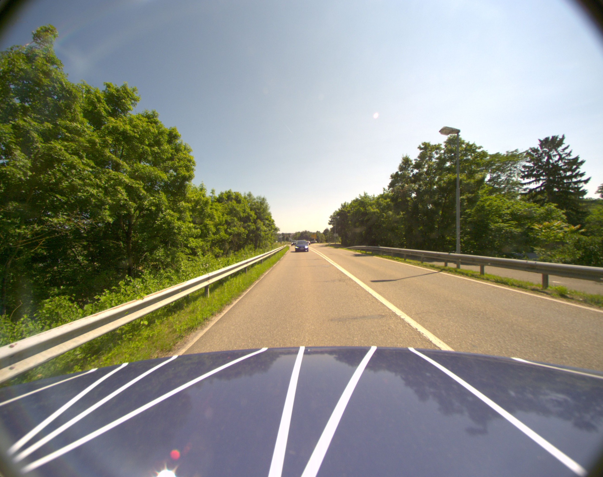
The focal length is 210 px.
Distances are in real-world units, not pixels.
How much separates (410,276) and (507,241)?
1072 cm

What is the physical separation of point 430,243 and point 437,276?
1245cm

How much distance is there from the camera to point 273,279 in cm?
903

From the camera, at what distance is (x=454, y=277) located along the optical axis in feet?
26.4

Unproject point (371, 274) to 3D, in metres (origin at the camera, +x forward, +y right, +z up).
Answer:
(9.38, 3.06, -1.50)

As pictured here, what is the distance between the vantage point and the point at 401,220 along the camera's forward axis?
89.4 feet

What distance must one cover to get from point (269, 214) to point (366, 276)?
27717mm

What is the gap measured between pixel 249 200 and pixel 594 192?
2639 inches

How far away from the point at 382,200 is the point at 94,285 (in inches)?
1283

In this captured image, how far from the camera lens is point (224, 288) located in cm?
683

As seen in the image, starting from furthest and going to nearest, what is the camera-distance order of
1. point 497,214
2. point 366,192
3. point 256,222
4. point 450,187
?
point 366,192
point 256,222
point 450,187
point 497,214

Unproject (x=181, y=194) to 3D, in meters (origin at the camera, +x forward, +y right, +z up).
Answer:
(9.86, -5.65, 2.13)

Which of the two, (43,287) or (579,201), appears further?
(579,201)

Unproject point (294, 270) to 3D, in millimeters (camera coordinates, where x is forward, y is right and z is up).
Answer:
(11745, -436, -1629)

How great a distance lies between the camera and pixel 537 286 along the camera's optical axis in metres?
7.54

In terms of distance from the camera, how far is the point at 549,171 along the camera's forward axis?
40.2 meters

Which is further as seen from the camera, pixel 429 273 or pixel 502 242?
pixel 502 242

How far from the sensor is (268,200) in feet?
114

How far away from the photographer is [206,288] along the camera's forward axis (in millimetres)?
5587

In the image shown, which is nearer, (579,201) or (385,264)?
(385,264)

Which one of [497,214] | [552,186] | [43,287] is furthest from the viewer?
[552,186]

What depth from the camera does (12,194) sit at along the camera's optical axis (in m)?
5.71

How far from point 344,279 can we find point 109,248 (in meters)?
11.5
